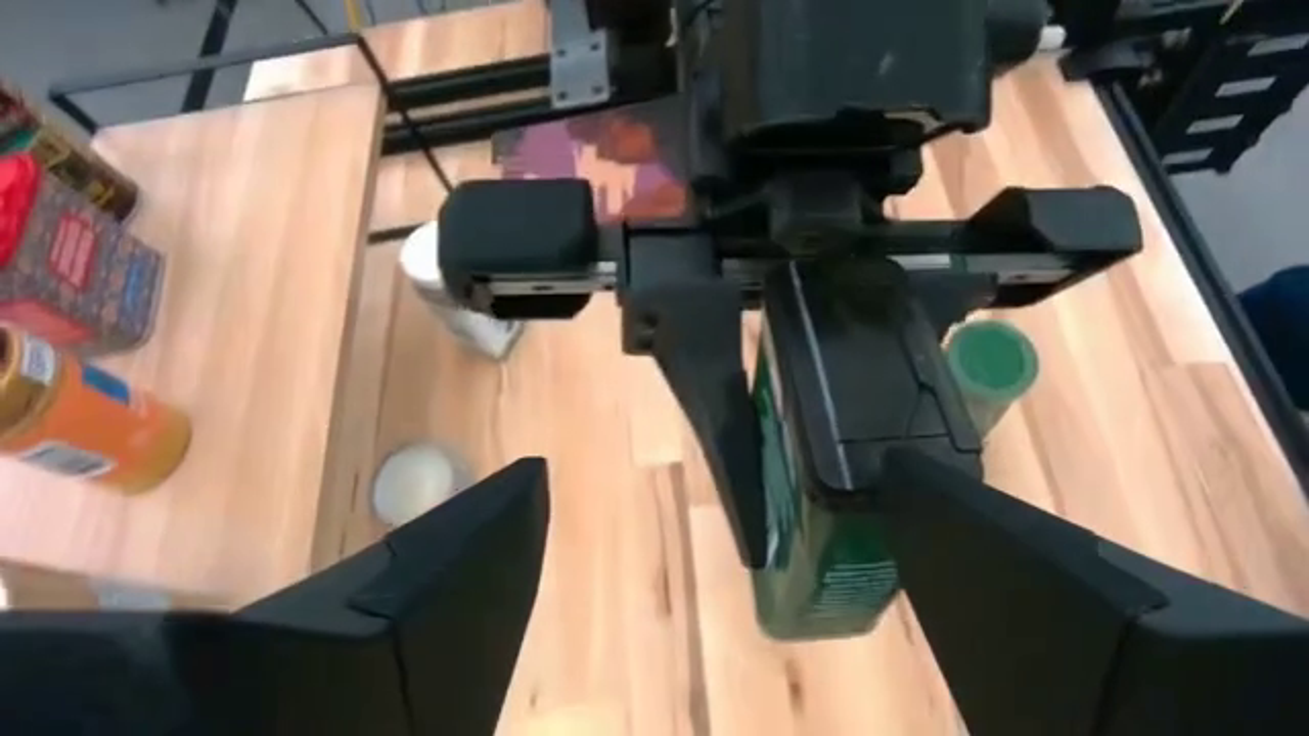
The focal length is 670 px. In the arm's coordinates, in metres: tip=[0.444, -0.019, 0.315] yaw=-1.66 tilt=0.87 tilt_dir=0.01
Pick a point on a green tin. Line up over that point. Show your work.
Green tin: at (831, 542)
Where the gripper would land: (743, 677)
Gap right in the picture ≈ 0.019 m
Gap up in the picture ≈ -0.004 m
Picture right, in the arm's axes = (cos(yaw), sin(yaw)) = (cos(-1.66), sin(-1.66)) = (-0.089, -0.996)
Picture up, in the arm's axes = (-sin(yaw), cos(yaw)) = (0.996, -0.089)
Move = gap right × picture right + gap up × picture up = 0.019 × (-0.089, -0.996) + (-0.004) × (0.996, -0.089) = (-0.006, -0.019) m
Goal = tip + move = (0.444, -0.019) + (-0.006, -0.019) = (0.438, -0.038) m
Distance to move = √((-0.006)² + (-0.019)²) = 0.01992 m
Lined up before the move (within 0.02 m)? 0.01992 < 0.02, so yes
